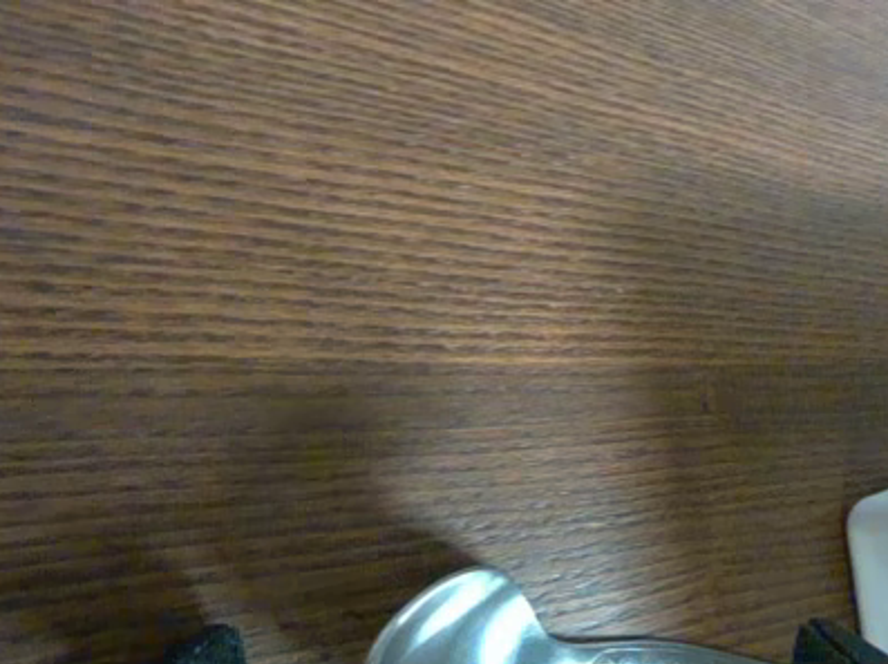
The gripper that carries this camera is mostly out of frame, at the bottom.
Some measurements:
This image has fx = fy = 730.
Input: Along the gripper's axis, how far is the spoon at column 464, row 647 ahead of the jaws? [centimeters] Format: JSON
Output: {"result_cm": 1.5}
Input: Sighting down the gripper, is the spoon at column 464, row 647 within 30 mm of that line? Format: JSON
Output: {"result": true}
